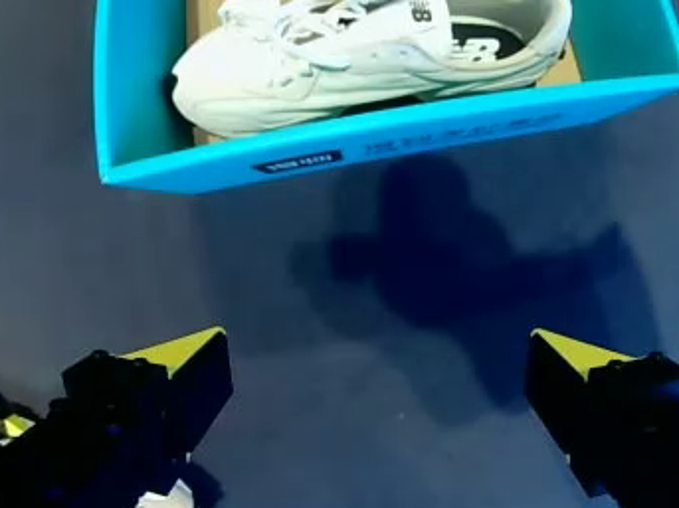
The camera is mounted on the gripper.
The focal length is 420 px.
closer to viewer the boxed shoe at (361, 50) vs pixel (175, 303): the boxed shoe at (361, 50)
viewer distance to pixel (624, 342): 33.7 centimeters
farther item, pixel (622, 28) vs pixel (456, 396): pixel (456, 396)
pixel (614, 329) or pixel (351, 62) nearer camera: pixel (351, 62)
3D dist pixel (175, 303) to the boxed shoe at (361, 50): 26.6 centimeters
